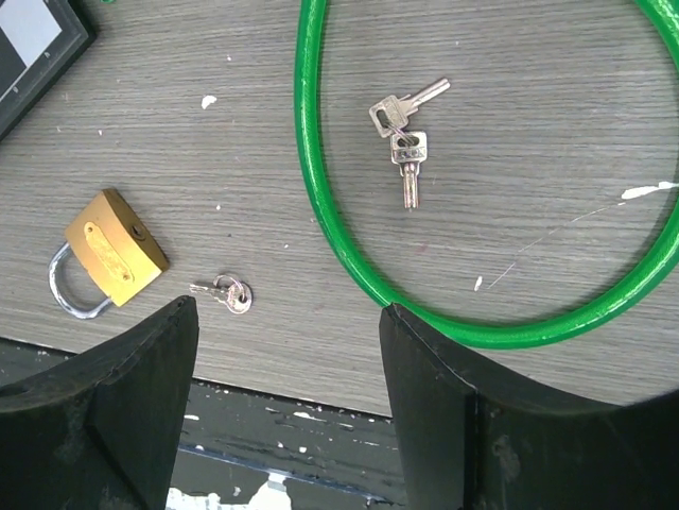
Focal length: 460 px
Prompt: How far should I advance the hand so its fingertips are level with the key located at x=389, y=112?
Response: I'd say 12.3 cm.

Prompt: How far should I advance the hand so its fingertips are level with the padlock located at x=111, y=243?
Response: I'd say 11.4 cm.

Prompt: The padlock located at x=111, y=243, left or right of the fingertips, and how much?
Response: From here, 11.9 cm to the left.

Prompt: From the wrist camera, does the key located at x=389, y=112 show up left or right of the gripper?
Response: Right, that's it.

